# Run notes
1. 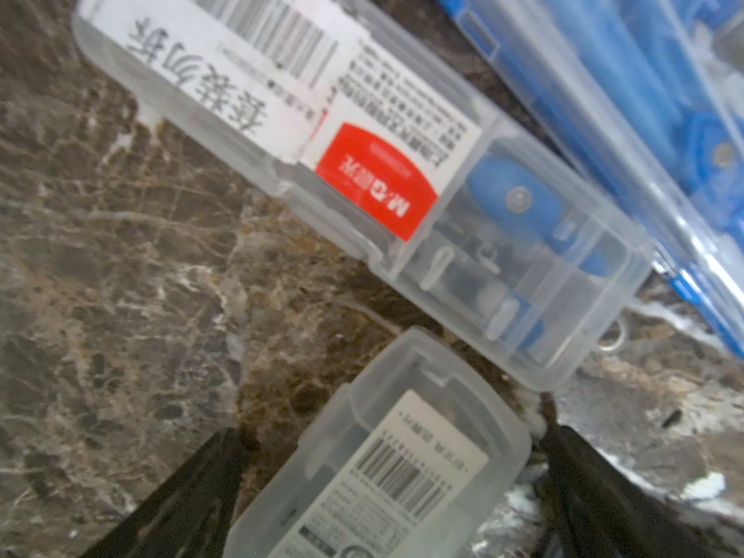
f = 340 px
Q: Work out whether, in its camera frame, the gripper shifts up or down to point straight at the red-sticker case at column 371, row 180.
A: Up
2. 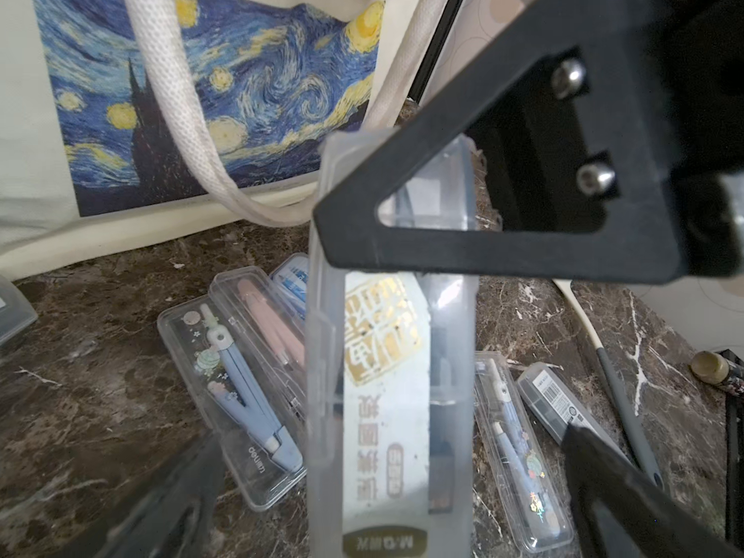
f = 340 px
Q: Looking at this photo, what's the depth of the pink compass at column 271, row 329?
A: 10.0 inches
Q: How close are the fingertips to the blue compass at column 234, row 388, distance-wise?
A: 6.6 inches
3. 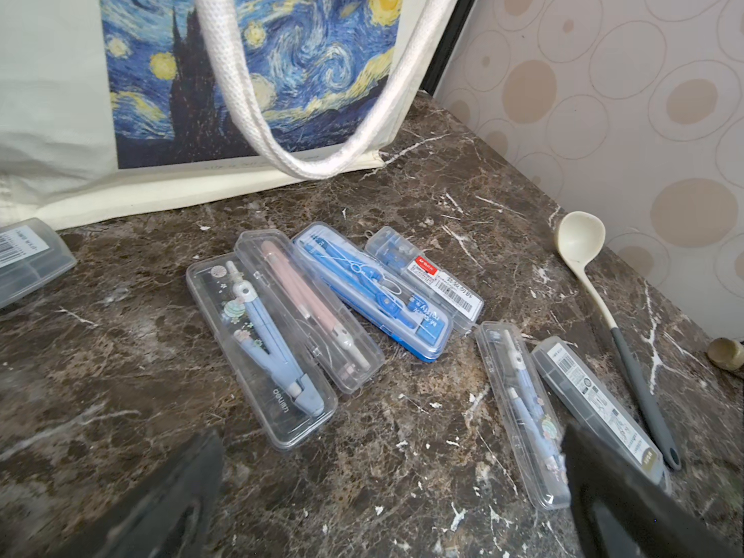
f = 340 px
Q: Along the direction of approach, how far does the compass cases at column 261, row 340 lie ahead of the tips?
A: 4.8 inches
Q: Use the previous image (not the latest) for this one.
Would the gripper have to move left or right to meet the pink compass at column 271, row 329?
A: Left
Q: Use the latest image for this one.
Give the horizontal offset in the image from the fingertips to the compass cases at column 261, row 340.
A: 3.5 inches left
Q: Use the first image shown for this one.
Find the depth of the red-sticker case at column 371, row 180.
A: 2.7 inches
